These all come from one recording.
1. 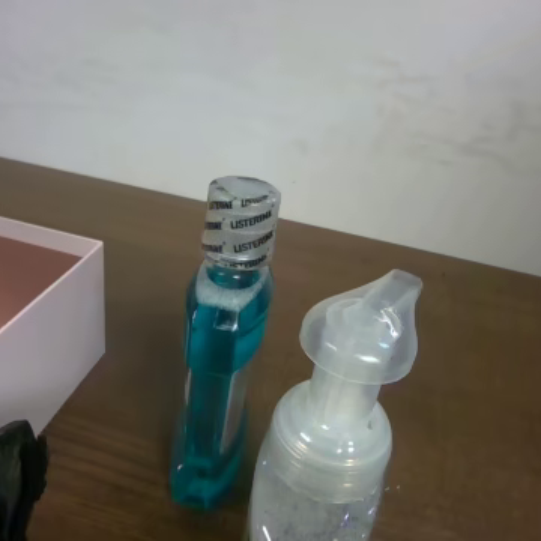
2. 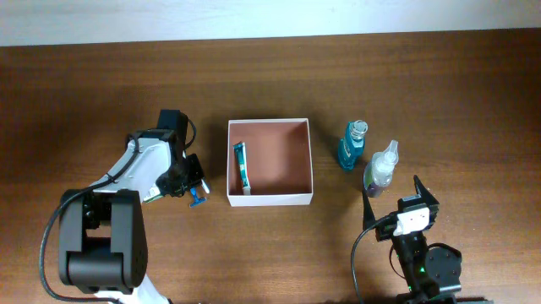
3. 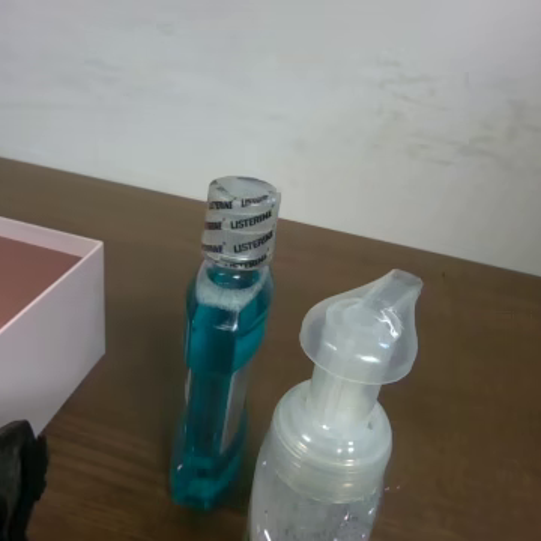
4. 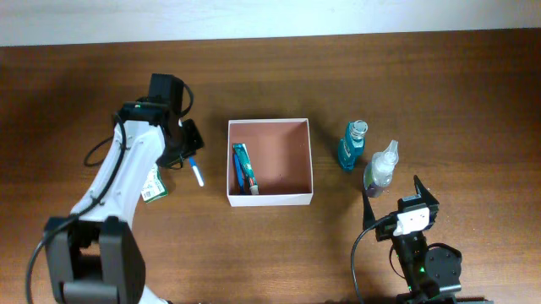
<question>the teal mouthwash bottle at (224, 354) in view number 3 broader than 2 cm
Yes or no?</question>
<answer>Yes.</answer>
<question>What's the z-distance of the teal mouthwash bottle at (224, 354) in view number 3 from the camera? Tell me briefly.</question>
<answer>Around 20.9 cm.</answer>
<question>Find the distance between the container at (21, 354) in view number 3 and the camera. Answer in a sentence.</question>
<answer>That's 24.9 cm.</answer>
